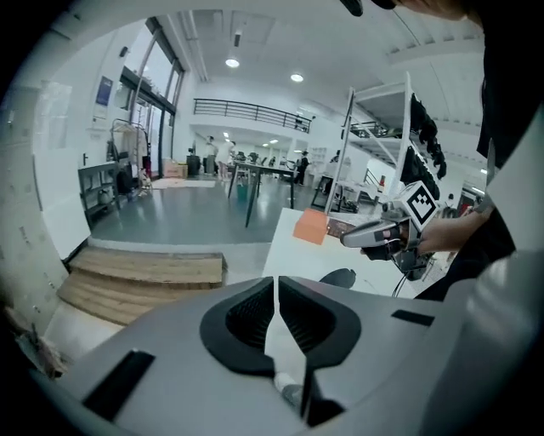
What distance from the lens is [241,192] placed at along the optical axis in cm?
241.7

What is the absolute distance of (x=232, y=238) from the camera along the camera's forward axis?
4.294 feet

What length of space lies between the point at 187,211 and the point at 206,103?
514.4 centimetres

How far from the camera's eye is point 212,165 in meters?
4.71

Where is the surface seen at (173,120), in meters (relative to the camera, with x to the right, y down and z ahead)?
(-3.426, -3.300, 3.199)

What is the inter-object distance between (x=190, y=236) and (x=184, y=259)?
0.27 meters

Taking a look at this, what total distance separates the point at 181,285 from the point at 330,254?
106.3 centimetres

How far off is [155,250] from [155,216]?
658 millimetres

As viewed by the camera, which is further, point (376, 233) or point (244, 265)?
point (244, 265)

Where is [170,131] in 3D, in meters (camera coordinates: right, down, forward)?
(-3.494, -2.874, 3.248)

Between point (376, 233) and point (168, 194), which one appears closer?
point (376, 233)

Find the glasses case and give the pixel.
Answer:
[339, 278]

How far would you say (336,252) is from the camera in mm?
522

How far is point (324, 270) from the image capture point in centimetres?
41.5

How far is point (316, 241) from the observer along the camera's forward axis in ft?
1.86

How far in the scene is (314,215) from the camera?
0.69 metres

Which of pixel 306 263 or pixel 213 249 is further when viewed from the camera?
pixel 213 249

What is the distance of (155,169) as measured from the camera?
116.06 inches
